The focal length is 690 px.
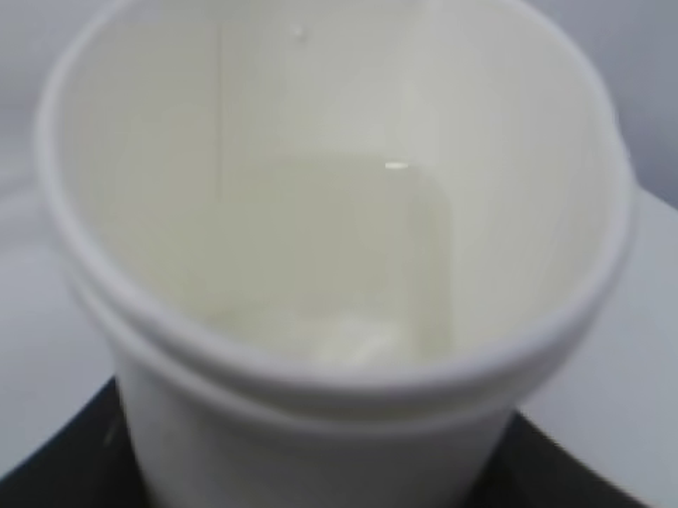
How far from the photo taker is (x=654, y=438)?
25.2cm

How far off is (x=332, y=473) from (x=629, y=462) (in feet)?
0.671

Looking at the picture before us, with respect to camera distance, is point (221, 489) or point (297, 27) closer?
point (221, 489)

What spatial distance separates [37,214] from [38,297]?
0.052 meters

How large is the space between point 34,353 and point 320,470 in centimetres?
20.8

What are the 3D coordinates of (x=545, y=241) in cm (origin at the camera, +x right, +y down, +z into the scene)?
(2.6, -0.2, 9.0)

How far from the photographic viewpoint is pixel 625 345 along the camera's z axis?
0.924 ft

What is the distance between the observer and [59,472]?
78mm

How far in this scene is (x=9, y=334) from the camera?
0.251m

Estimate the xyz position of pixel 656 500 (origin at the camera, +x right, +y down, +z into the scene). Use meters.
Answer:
(0.103, 0.080, 0.234)

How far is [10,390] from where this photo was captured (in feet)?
0.770

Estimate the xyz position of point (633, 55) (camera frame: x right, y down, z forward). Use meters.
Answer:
(0.158, -0.107, 0.384)

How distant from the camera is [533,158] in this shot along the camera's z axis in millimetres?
92

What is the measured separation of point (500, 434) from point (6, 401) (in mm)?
197

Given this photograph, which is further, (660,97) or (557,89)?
(660,97)

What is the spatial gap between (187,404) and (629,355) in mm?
249

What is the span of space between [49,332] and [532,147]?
0.702ft

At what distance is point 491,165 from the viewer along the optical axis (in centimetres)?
10.1

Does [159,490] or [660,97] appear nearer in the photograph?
[159,490]

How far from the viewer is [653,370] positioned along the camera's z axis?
274 mm

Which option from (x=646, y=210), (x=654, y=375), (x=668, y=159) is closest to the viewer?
(x=654, y=375)

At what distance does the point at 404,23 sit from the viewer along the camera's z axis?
9.9 cm

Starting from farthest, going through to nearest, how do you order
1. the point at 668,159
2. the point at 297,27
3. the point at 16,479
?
the point at 668,159 → the point at 297,27 → the point at 16,479
